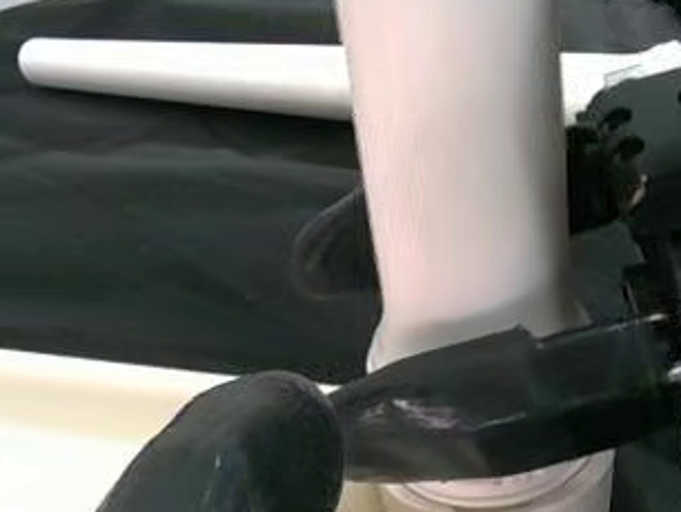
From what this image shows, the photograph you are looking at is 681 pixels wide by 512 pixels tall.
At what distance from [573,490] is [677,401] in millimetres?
32

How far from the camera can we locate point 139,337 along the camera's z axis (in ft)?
0.878

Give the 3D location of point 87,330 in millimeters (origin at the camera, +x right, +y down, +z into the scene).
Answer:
(-76, 23, 276)

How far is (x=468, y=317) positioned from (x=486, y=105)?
0.126ft

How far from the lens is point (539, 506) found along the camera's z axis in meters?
0.159

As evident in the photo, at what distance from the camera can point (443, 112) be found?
0.494 ft

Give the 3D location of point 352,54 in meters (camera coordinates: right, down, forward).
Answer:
(0.002, -0.034, 0.158)

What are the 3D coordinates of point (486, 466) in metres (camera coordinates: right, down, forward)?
(0.024, 0.034, 0.142)

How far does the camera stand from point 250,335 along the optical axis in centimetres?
25.9

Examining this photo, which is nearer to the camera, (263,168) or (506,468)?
(506,468)

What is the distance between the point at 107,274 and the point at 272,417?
228 millimetres

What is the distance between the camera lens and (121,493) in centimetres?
7.1

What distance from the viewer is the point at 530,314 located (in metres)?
0.164

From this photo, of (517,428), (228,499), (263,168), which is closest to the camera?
(228,499)

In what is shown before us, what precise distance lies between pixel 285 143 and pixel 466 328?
8.20 inches

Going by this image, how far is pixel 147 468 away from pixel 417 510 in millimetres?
106

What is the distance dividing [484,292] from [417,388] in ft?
0.086

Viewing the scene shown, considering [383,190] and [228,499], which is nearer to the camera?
[228,499]

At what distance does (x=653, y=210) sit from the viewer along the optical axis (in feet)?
0.478

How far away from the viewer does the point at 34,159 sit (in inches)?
15.26

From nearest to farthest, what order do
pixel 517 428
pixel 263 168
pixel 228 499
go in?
pixel 228 499 < pixel 517 428 < pixel 263 168

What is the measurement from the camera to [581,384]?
139 millimetres
